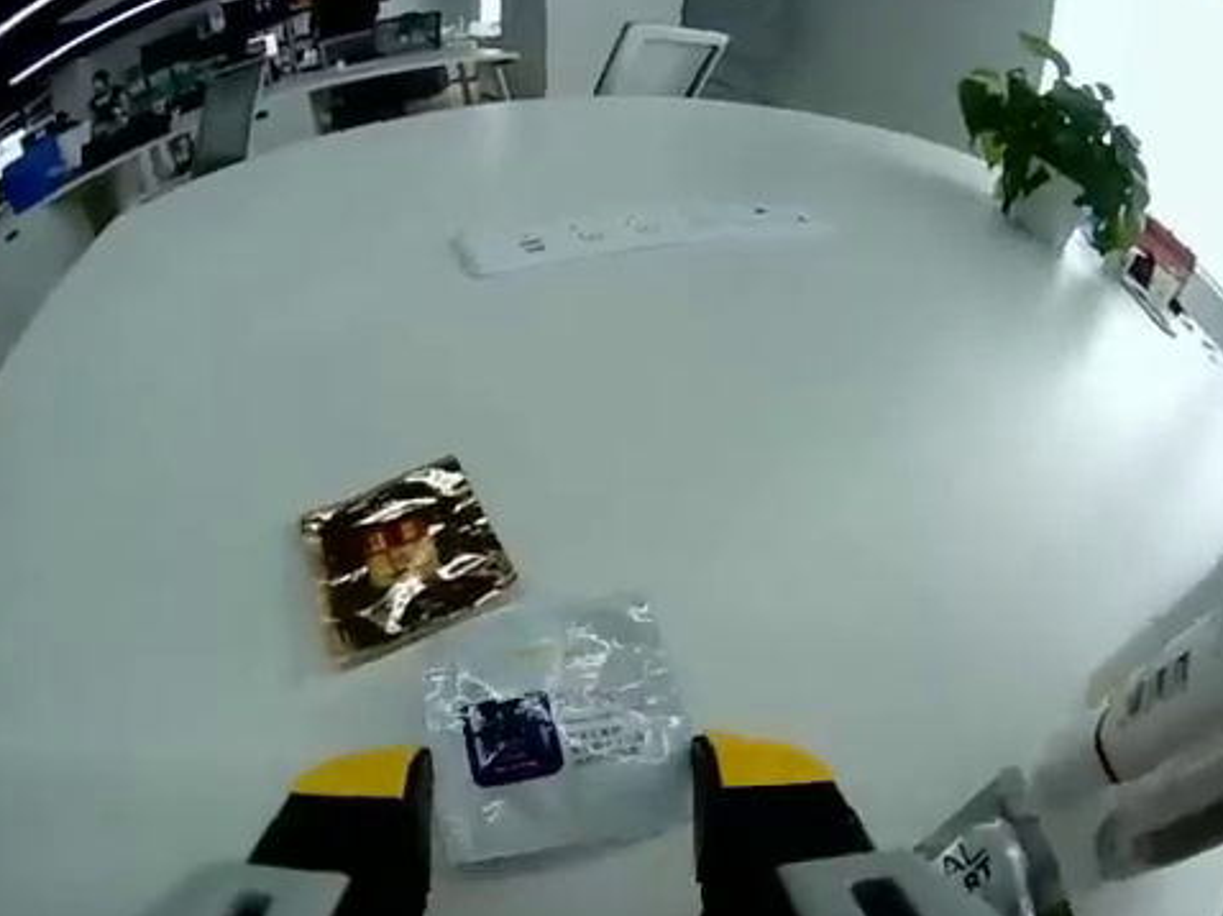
**Question:** Not the length, the width: how wide is the gold foil sachet @ (402, 556) (cm)? Return JSON.
**Answer:** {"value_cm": 6.3}

**Question:** Between the gold foil sachet @ (402, 556) and the white power strip @ (638, 234), what's closest to the camera? Return JSON.
**Answer:** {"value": "gold foil sachet"}

**Question:** Need depth of the round white desk @ (799, 446) from the camera. (Unit: cm) Return JSON.
**Answer:** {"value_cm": 20.6}

